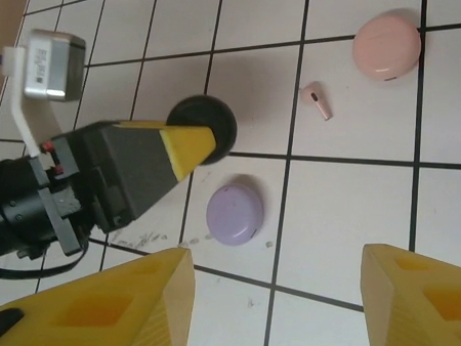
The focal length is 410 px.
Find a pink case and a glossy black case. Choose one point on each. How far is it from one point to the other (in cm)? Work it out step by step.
Pink case: at (386, 43), depth ≈ 28.8 cm
Glossy black case: at (202, 124), depth ≈ 27.6 cm
Gap in the image plane ≈ 14.2 cm
Depth gap = 28.8 - 27.6 = 1.2 cm
Total distance = √(gap in the image plane² + depth gap²) = √(14.2² + 1.2²) = 14.3 cm
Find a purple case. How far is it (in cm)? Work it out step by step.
Pixel: (235, 211)
Edge pixels: (206, 211), (264, 211)
Apparent span = 264 - 206 = 58 px
Actual span ≈ 4.9 cm
Depth = focal length × actual span / apparent span = 410 × 4.9 / 58 = 34.6 cm
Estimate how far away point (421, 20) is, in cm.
30.0
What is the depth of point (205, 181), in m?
0.366
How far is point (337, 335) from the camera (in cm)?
27.4
